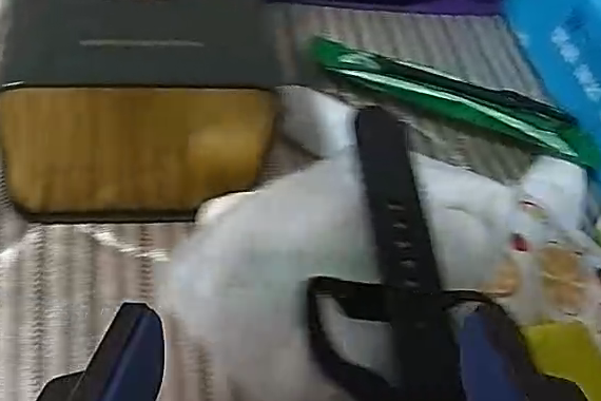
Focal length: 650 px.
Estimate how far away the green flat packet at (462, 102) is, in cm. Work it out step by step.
Real span ≈ 12.6 cm
Opposite edges: (306, 49), (588, 145)
Span in the image = sqrt((588 - 306)^2 + (145 - 49)^2) = 298 px
Depth = focal length * real span / span in the image = 650 * 12.6 / 298 = 27.5 cm
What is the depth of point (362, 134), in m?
0.207
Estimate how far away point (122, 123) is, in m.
0.168
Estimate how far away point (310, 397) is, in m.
0.158
